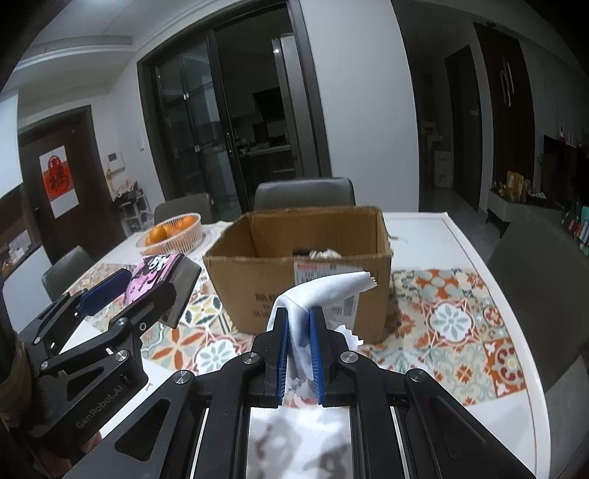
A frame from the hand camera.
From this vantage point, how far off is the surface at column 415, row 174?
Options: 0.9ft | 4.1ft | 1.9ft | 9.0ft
4.1ft
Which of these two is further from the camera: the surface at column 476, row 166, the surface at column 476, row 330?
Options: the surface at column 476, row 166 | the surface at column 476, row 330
the surface at column 476, row 166
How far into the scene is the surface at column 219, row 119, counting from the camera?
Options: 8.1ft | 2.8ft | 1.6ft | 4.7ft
4.7ft
